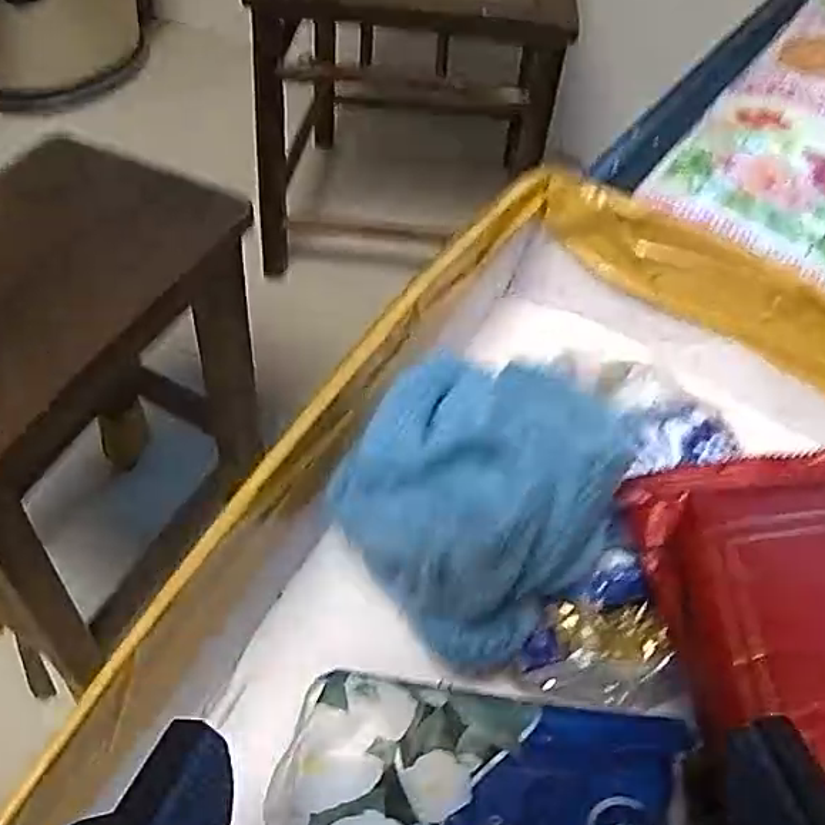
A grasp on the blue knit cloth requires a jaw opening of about 4.8 cm.
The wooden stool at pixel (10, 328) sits 59.5 cm from the camera.
